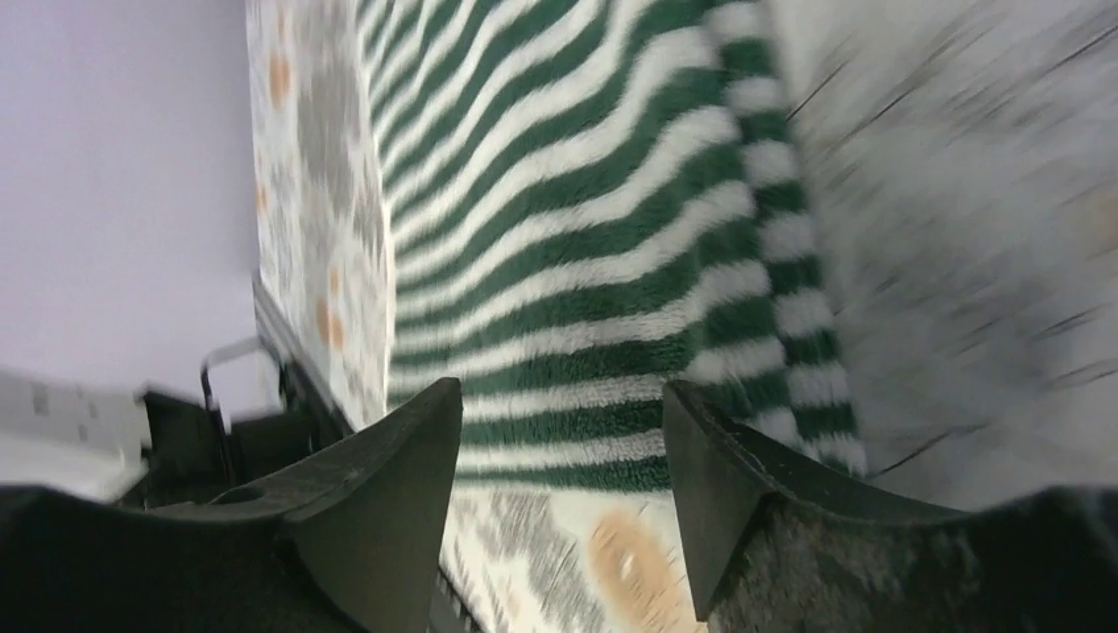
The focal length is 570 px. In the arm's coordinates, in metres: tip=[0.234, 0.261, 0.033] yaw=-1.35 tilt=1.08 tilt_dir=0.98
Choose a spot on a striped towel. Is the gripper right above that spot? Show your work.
Striped towel: pixel (607, 271)
Going straight down, the gripper lands at: (617, 377)
Error right in the image ≈ -0.003 m
Error up in the image ≈ 0.029 m
Image right, in the arm's axes = (cos(yaw), sin(yaw)) = (cos(-1.35), sin(-1.35)) = (0.219, -0.976)
Image up, in the arm's axes = (-sin(yaw), cos(yaw)) = (0.976, 0.219)
Move = error right × image right + error up × image up = -0.003 × (0.219, -0.976) + 0.029 × (0.976, 0.219) = (0.028, 0.009) m
New position = tip + move = (0.234, 0.261) + (0.028, 0.009) = (0.262, 0.270) m
Distance to move = √(0.028² + 0.009²) = 0.029 m
Lined up (within 0.02 m)? 0.029 ≥ 0.02, so no
